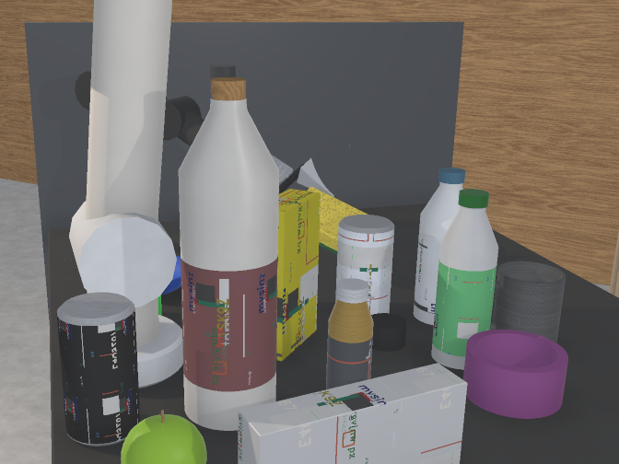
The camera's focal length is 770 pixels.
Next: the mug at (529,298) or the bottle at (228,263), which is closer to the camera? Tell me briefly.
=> The bottle, I think.
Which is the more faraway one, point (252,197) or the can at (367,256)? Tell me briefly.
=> I'd go with the can at (367,256).
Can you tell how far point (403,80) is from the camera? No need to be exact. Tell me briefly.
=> About 1374 mm from the camera.
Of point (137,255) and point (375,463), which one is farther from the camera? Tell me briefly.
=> The farther one is point (137,255).
